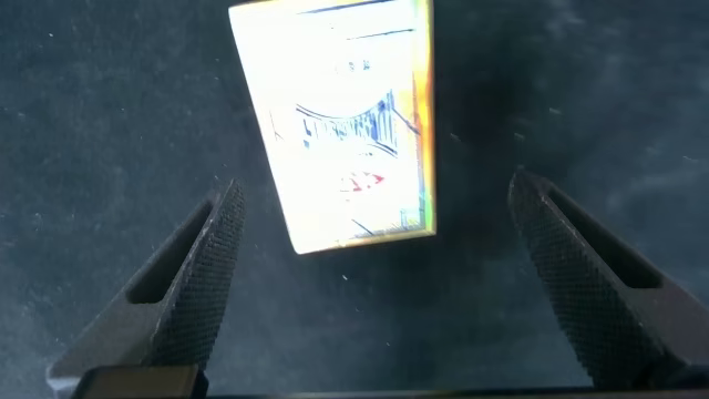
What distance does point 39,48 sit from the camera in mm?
125

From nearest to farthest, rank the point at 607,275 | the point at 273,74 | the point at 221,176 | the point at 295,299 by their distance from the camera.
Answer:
the point at 607,275 < the point at 273,74 < the point at 221,176 < the point at 295,299

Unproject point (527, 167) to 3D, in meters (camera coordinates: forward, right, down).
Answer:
(0.159, 0.081, -0.014)

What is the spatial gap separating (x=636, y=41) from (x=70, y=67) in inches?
8.29

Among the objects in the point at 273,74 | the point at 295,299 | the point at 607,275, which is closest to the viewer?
the point at 607,275

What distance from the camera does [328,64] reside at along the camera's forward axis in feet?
0.39

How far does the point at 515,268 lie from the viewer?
0.621ft

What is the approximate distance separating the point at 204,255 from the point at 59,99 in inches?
4.16

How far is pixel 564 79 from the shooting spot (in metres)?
0.14

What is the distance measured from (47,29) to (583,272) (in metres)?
0.18

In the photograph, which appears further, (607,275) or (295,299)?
(295,299)

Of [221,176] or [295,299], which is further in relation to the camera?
[295,299]

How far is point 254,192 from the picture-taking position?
15.8 centimetres

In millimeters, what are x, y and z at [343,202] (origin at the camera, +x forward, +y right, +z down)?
(148, -1, 2)

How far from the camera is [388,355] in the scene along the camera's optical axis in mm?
219

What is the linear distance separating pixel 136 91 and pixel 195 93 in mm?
22

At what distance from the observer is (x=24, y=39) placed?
124mm

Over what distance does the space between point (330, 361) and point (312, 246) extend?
0.10m

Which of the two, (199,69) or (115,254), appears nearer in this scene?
(199,69)

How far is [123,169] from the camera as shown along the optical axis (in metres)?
0.15

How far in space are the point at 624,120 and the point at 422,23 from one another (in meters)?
0.10

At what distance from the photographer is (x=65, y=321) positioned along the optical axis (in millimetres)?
192

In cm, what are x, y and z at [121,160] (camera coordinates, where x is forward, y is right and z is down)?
(14.8, -9.4, -1.6)
